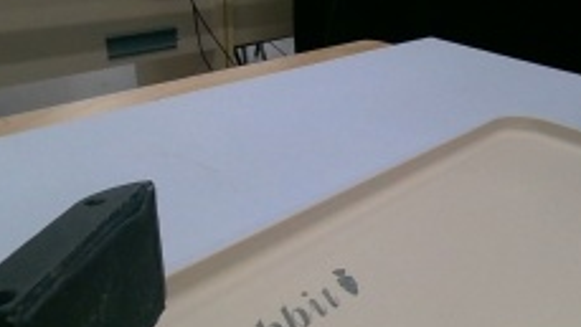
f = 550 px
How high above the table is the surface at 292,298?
~0.0 centimeters
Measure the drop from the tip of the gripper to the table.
~10.4 centimeters
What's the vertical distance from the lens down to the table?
~16.1 centimeters
